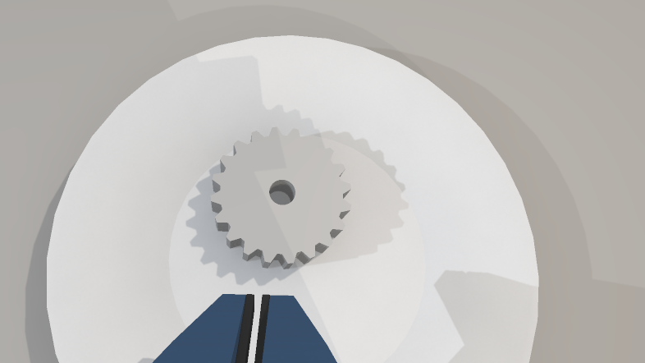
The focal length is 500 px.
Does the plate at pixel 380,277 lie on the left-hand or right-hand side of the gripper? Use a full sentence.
From the hand's current position, the plate at pixel 380,277 is to the right.
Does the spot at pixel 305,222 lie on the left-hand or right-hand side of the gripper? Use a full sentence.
From the hand's current position, the spot at pixel 305,222 is to the right.
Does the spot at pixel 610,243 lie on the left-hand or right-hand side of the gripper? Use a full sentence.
From the hand's current position, the spot at pixel 610,243 is to the right.
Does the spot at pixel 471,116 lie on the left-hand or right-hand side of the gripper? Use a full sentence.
From the hand's current position, the spot at pixel 471,116 is to the right.
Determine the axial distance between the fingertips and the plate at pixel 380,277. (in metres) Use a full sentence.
The along-axis distance from the fingertips to the plate at pixel 380,277 works out to 0.049 m.
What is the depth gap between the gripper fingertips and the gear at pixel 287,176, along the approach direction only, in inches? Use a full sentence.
The axial distance from the jaws to the gear at pixel 287,176 is 2.3 in.
